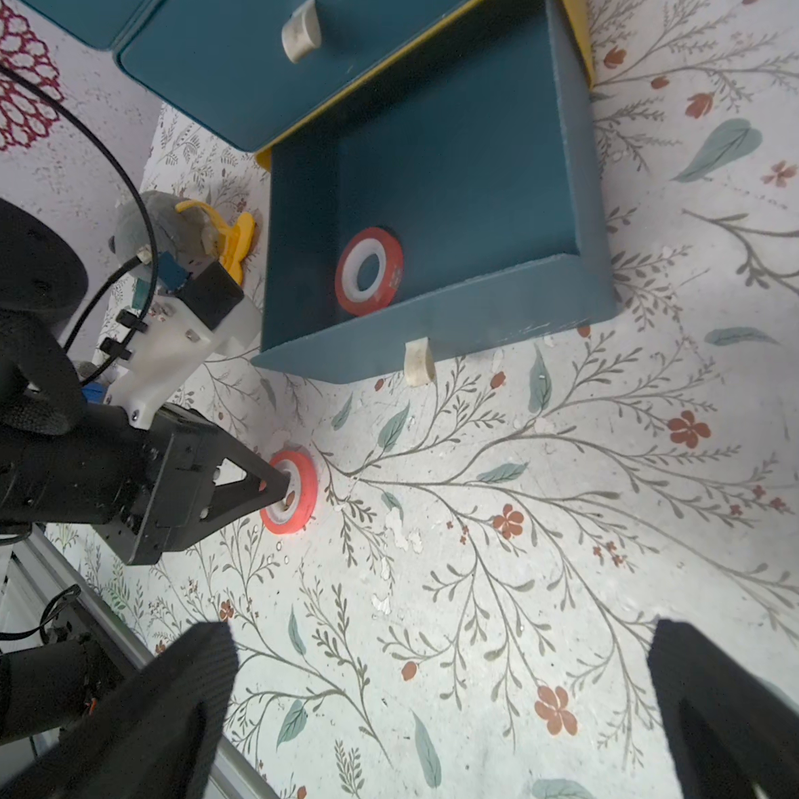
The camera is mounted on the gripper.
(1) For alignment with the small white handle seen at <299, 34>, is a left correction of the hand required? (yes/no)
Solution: yes
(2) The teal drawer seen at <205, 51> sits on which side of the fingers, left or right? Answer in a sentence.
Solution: Compared with the jaws, the teal drawer seen at <205, 51> is off to the left.
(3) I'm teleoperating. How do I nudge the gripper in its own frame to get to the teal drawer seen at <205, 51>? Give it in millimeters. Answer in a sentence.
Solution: The fingertips will meet the teal drawer seen at <205, 51> after a gripper-frame move of 110 millimeters left, 125 millimeters up and 187 millimeters forward.
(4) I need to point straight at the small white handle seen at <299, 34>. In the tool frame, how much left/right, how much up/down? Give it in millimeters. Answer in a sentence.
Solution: The in-plane displacement from the gripper axis to the small white handle seen at <299, 34> amounts to 59 millimeters left and 126 millimeters up.
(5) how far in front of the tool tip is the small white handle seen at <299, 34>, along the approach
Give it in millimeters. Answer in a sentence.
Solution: Counting only the direction the gripper points, the small white handle seen at <299, 34> is ahead of the jaw tips by 161 millimeters.
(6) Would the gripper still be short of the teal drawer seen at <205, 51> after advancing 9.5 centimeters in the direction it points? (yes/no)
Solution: yes
